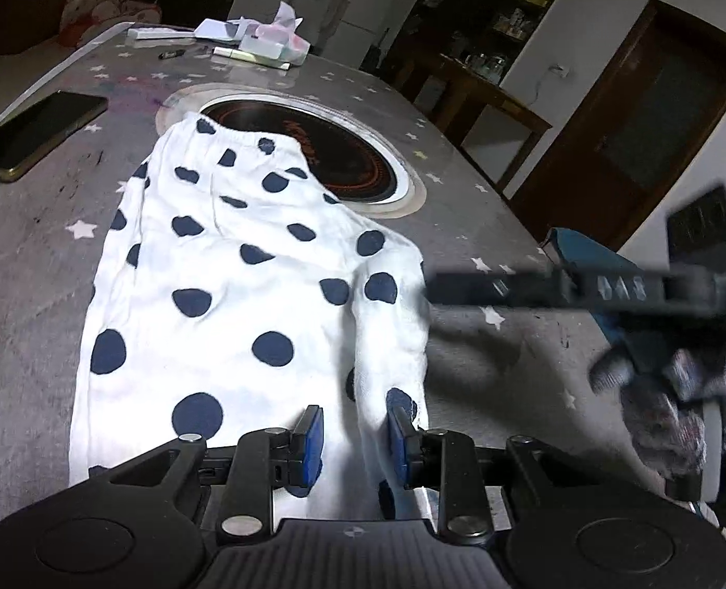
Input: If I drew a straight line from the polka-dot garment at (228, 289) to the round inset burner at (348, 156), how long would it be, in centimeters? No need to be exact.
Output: 30
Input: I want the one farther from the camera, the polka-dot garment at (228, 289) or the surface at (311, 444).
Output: polka-dot garment at (228, 289)
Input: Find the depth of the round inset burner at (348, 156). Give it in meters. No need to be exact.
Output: 0.44
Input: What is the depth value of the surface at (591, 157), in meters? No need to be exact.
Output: 2.14
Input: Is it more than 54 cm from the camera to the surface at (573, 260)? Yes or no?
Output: Yes
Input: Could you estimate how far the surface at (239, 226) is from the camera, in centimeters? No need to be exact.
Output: 23
